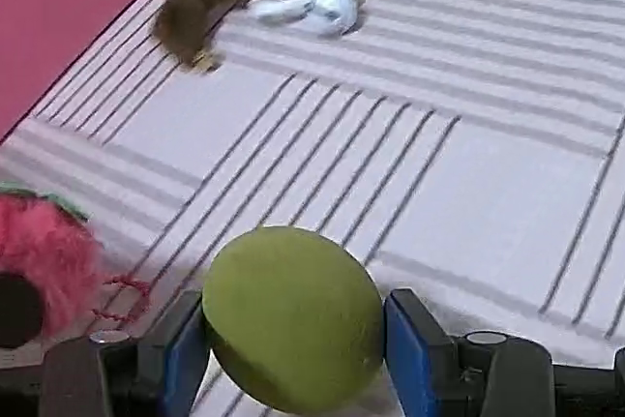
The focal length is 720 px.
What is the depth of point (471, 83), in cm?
25.0
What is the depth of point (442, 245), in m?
0.209
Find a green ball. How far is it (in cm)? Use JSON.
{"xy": [295, 312], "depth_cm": 13.1}
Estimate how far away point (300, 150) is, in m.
0.252
